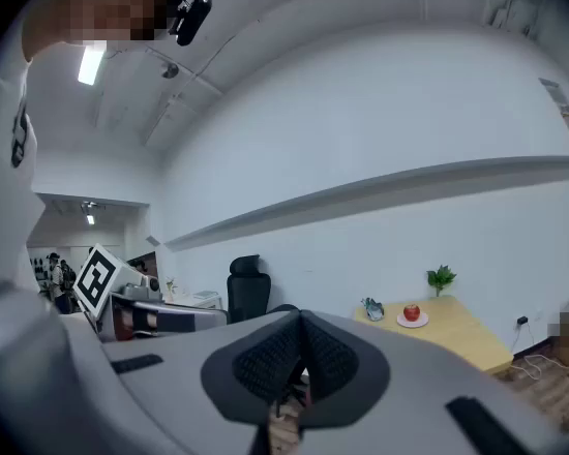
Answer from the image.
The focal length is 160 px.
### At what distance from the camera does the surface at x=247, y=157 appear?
Maybe 128.4 cm.

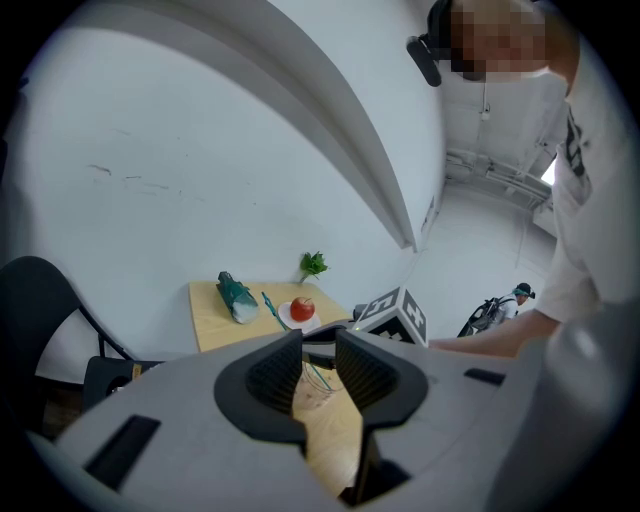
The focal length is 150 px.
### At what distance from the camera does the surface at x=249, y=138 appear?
Maybe 36.0 cm.

